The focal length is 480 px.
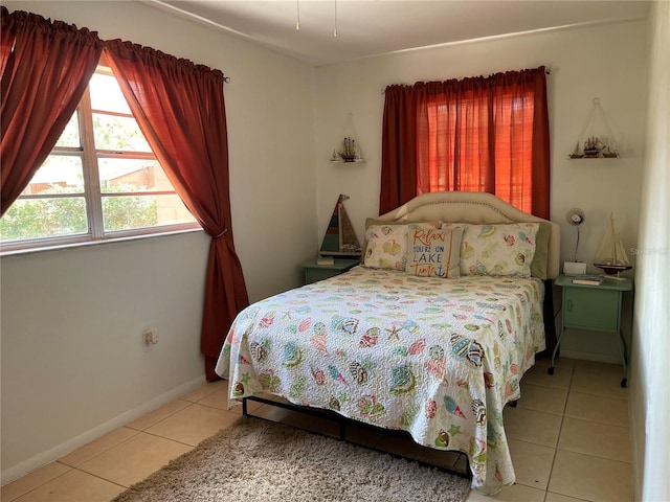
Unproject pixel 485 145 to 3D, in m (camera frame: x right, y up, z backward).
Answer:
(1.20, 0.84, -3.81)

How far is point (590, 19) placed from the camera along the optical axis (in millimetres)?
3283

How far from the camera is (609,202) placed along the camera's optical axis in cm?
349

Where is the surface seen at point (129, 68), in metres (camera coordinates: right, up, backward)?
(-1.18, 1.05, -2.72)

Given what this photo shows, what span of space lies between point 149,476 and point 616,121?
3720 millimetres

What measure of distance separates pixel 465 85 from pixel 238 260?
7.45 ft

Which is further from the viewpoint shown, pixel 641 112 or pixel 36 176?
pixel 641 112

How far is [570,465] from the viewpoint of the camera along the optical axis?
2.30 metres

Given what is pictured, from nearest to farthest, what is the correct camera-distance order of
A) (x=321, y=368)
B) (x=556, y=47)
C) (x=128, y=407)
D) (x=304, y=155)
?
(x=321, y=368)
(x=128, y=407)
(x=556, y=47)
(x=304, y=155)

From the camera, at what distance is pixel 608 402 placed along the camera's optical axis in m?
2.94

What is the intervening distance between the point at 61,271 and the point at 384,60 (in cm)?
307

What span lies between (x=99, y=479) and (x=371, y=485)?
1.29 metres

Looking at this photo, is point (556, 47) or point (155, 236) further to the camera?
point (556, 47)

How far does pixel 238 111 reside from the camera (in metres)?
3.59

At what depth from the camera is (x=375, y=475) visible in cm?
223

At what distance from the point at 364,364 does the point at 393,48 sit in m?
2.80

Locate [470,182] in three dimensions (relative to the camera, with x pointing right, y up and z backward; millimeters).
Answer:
(1117, 565, -3914)

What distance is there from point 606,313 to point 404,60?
2.55 metres

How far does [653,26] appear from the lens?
262 centimetres

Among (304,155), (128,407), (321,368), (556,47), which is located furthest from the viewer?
(304,155)

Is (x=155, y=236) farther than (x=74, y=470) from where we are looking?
Yes

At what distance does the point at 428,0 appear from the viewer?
2.87 m

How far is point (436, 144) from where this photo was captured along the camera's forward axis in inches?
157
